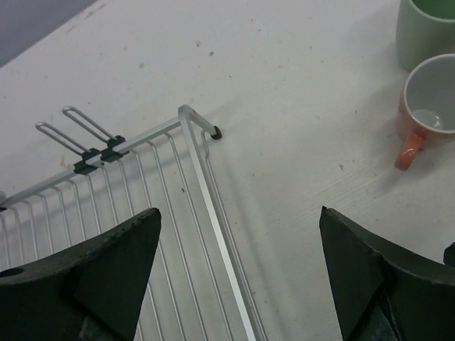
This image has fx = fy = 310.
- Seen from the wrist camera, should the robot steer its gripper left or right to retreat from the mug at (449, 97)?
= left
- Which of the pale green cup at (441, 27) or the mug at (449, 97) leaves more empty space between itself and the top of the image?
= the mug
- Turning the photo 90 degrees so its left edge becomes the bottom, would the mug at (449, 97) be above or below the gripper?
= above
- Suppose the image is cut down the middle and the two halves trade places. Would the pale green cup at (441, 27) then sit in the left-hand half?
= yes
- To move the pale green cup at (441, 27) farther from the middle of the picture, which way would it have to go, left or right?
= right
